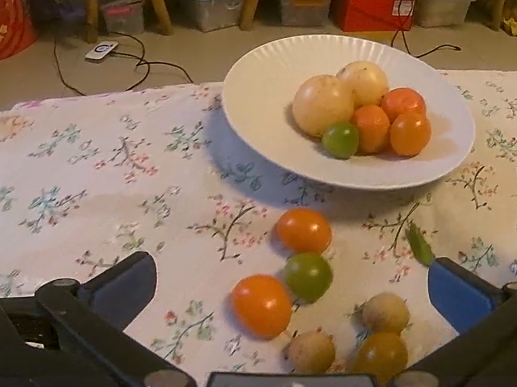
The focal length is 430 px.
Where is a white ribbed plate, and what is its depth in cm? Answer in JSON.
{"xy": [249, 91], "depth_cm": 35.1}
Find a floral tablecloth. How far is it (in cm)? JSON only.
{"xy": [78, 170], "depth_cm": 30.9}
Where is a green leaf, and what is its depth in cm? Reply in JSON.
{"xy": [421, 248], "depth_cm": 28.3}
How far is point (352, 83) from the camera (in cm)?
35.2
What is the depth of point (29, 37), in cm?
106.3
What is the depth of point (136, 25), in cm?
110.4
